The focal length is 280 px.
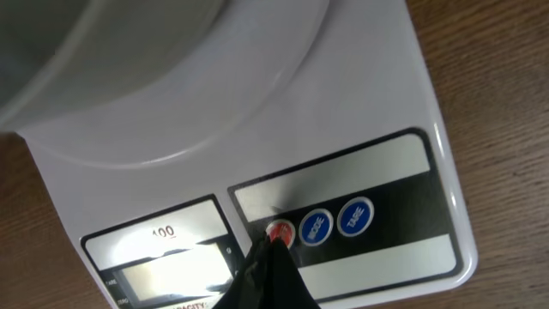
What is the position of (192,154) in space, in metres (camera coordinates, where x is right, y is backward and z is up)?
(-0.028, -0.094, 0.000)

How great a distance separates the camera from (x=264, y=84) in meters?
0.081

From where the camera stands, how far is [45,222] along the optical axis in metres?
0.150

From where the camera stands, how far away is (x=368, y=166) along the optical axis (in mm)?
91

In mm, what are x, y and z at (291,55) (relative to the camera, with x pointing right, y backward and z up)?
(4, -78, 28)

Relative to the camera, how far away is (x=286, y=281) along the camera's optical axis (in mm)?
65

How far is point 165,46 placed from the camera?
0.262 feet

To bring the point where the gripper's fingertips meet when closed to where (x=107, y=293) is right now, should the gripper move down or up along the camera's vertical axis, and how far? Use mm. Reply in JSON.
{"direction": "down", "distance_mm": 29}

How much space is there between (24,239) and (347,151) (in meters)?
0.184

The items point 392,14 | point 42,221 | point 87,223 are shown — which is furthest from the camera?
point 42,221

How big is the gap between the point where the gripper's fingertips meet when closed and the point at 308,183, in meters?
0.027

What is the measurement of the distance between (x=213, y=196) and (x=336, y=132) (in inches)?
1.97

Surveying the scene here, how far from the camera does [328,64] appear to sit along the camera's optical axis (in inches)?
3.40

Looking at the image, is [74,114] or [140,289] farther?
[140,289]

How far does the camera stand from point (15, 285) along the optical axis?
0.162 metres

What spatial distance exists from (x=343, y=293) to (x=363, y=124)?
0.065 metres

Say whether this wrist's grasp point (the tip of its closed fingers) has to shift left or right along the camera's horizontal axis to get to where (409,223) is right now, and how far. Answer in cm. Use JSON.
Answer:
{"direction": "right", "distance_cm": 4.6}

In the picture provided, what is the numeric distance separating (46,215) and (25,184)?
0.066 ft

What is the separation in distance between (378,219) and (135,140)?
0.085m

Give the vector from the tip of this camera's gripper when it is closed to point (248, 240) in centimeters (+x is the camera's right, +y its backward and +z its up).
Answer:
(-0.9, -1.1, 0.1)

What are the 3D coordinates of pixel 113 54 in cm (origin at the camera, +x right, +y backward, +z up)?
(-4.7, -8.0, 2.9)

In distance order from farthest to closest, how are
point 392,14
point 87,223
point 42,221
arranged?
point 42,221, point 87,223, point 392,14

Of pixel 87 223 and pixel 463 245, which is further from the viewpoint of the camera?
pixel 87 223

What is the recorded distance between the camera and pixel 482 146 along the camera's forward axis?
4.00 inches

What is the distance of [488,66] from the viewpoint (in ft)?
0.320

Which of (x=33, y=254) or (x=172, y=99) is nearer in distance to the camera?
(x=172, y=99)

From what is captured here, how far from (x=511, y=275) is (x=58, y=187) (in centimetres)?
18.5
